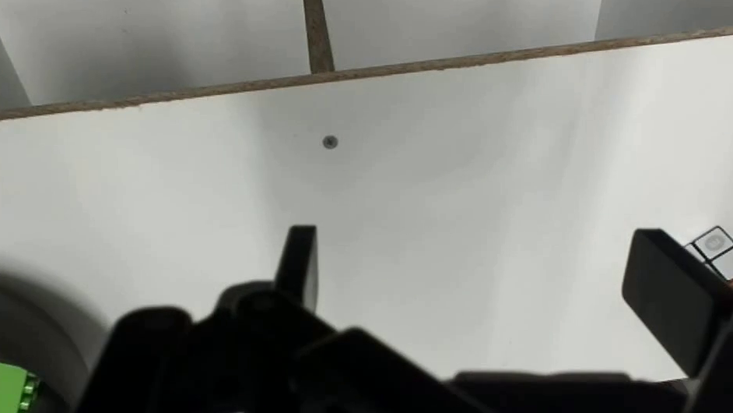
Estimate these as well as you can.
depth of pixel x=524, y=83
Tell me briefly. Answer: Around 30 centimeters.
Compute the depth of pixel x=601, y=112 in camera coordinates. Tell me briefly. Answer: Looks like 31 centimeters.
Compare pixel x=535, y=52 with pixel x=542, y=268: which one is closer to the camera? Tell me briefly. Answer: Going with pixel x=535, y=52.
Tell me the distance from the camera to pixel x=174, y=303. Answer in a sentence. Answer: I'd say 36 centimeters.
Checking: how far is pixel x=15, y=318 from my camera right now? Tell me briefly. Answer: Roughly 30 centimeters from the viewpoint.
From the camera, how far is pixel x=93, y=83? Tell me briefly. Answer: 59 centimeters.
